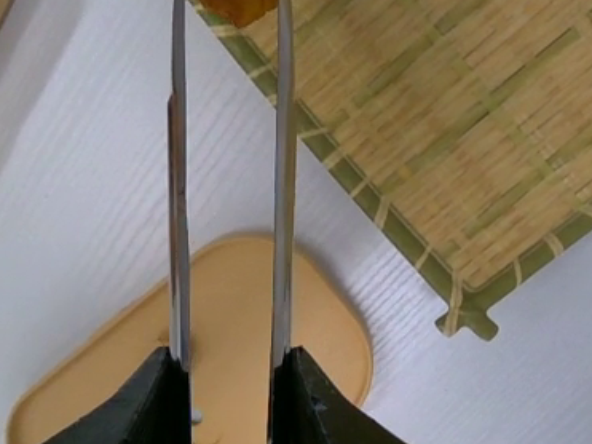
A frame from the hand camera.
I want to know how far pixel (x=342, y=37) is from the camera. -> 0.254m.
What's the z-distance of pixel (x=214, y=267) from the camera? -> 0.273m.
Check whether the distance from the camera to pixel (x=586, y=318) exceeds 0.36m. (yes/no) -> No.
Between pixel (x=548, y=214) and pixel (x=489, y=436), how far is it? -> 0.103m.
Find the depth of pixel (x=115, y=281). -> 0.285m.
From this vantage point, how far off is pixel (x=548, y=214)? -> 0.253m.
Distance of pixel (x=489, y=436) from the lens? -> 0.281m.
